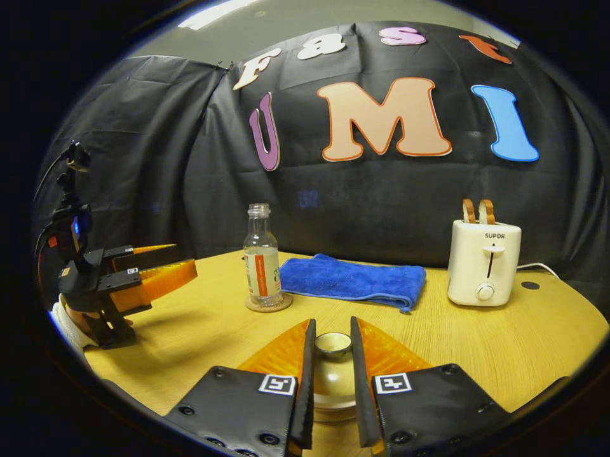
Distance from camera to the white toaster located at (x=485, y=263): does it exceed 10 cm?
yes
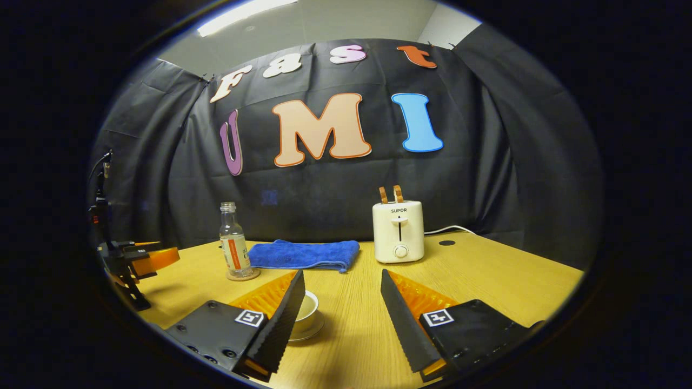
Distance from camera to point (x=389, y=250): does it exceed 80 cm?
no
